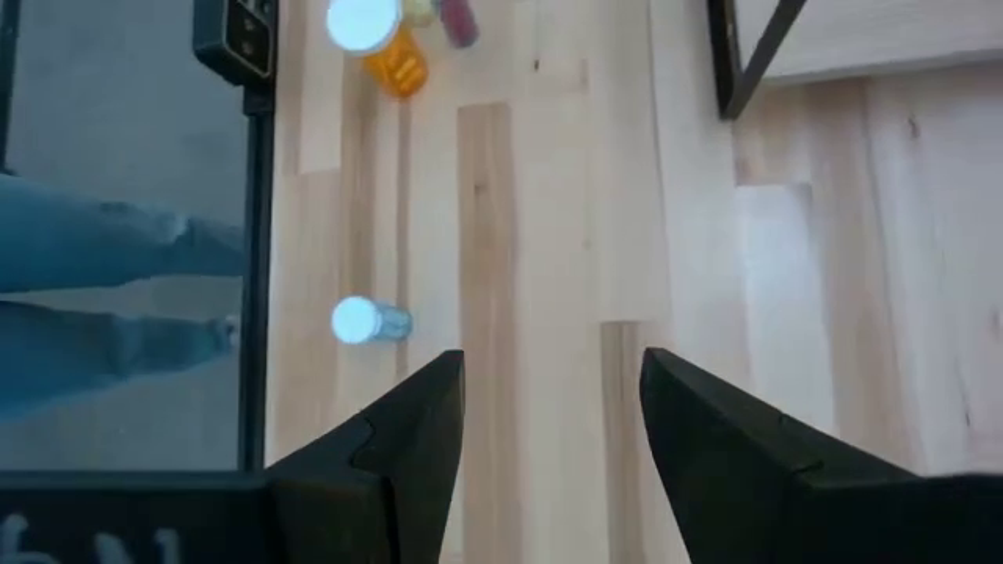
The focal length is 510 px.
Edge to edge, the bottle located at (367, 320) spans 22mm.
